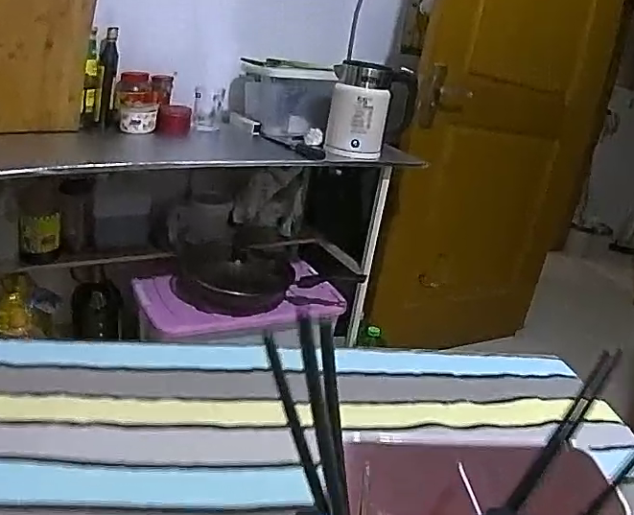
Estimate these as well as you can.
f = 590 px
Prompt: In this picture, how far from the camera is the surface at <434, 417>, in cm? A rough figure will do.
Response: ~53 centimetres

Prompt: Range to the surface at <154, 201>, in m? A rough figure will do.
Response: ~1.59 metres

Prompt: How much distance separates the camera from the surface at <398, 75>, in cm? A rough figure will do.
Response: ~140 centimetres

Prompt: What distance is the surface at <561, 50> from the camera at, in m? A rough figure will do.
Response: ~1.76 metres

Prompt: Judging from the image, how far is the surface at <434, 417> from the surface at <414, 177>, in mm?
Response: ~1226 millimetres

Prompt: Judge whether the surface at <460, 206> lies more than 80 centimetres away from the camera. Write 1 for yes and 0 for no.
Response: 1

